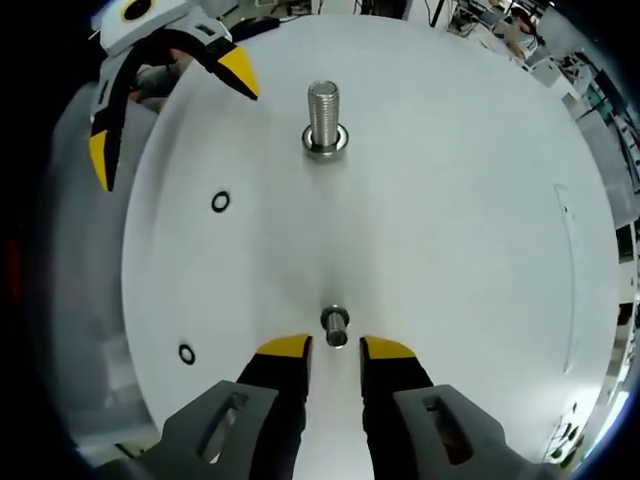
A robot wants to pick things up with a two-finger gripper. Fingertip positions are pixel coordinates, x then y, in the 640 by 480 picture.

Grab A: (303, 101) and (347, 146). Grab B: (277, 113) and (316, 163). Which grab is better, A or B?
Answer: A

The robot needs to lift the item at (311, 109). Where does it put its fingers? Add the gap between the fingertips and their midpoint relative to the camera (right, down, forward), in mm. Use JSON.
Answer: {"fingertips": [[294, 123], [353, 122]], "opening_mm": 42, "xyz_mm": [-2, -85, 129]}

